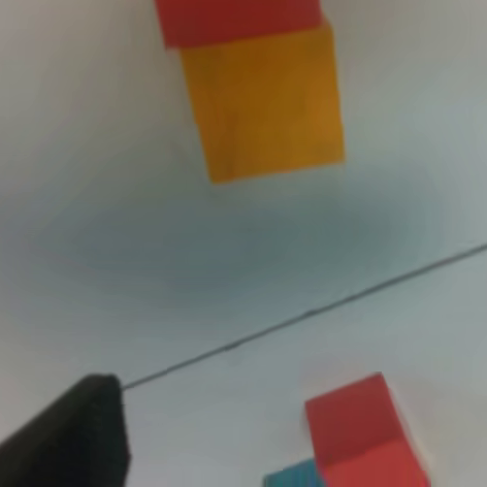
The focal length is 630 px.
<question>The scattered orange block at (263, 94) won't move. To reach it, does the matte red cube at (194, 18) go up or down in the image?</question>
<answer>down</answer>
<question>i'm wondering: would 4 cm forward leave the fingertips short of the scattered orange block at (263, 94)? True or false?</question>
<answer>true</answer>
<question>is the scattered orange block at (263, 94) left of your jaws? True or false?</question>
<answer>true</answer>
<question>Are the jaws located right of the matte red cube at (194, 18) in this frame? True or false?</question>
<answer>true</answer>
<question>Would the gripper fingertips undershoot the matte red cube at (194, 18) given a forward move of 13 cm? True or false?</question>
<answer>false</answer>
